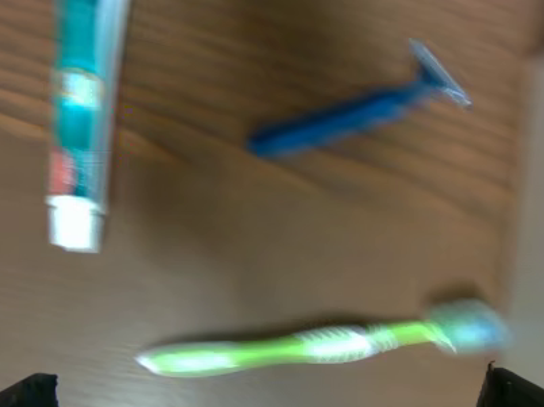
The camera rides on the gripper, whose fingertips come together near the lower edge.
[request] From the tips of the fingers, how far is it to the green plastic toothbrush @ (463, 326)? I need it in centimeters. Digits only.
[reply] 17.4
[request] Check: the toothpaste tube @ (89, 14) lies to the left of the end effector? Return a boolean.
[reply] True
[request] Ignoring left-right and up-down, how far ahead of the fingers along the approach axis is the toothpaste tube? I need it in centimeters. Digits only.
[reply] 16.7
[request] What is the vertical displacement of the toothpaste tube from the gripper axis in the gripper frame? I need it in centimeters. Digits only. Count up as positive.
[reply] +7.7
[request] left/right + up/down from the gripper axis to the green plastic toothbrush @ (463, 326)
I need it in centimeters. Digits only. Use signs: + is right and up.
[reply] (+10.8, -7.1)
